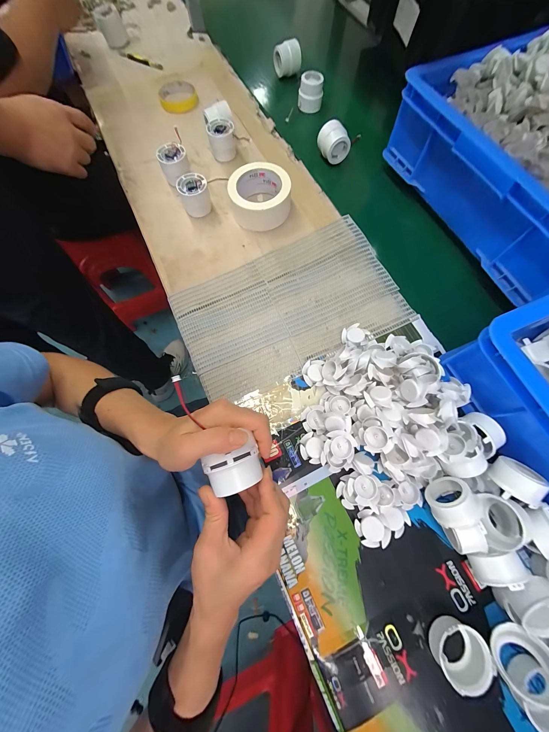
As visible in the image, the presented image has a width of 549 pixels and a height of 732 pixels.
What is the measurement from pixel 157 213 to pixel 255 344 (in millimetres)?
338

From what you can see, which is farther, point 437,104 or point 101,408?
point 437,104

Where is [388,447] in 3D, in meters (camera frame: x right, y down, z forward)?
(0.136, 0.097, 0.300)

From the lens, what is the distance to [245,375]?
1.260ft

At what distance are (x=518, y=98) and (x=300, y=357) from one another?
526mm

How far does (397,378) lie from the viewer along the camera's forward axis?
34.3 centimetres

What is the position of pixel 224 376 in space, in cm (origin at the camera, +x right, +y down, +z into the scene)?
(-7.6, 1.6, 38.4)

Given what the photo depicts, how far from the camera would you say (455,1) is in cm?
42.7

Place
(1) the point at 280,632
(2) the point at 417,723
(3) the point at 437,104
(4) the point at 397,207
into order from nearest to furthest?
1. (2) the point at 417,723
2. (3) the point at 437,104
3. (4) the point at 397,207
4. (1) the point at 280,632

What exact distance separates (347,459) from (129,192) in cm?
63.2

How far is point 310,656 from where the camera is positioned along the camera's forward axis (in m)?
0.281

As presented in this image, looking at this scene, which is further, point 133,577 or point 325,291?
point 325,291

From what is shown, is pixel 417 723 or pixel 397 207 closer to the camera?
pixel 417 723

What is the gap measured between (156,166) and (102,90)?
321 mm

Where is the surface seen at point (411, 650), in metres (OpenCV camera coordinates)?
(0.153, 0.318, 0.281)

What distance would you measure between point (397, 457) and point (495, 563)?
0.446ft

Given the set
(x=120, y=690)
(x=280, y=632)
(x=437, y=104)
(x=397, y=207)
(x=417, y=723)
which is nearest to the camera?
(x=120, y=690)

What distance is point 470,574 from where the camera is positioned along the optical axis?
0.989ft

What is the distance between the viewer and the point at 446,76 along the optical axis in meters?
0.406

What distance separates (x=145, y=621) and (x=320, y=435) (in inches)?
9.68

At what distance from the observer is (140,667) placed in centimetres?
17.2

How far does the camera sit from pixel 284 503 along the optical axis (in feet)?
0.756

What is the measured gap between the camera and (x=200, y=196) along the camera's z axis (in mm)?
453
